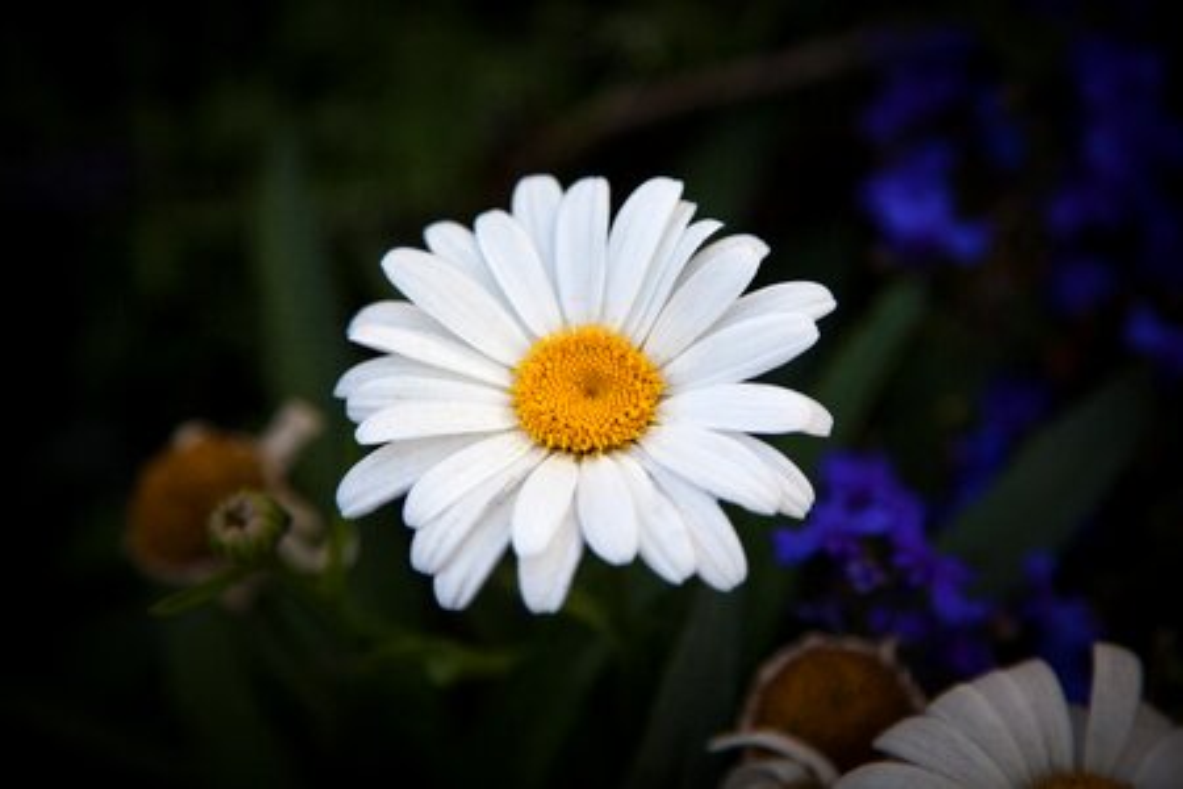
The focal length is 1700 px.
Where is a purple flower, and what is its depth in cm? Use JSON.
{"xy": [881, 558], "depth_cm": 25.0}
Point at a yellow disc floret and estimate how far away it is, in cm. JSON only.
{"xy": [584, 390], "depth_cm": 21.4}
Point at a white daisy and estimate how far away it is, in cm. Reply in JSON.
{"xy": [579, 393], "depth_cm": 21.3}
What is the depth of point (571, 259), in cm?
22.1
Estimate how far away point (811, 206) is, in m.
0.346
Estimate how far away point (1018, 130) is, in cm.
30.8
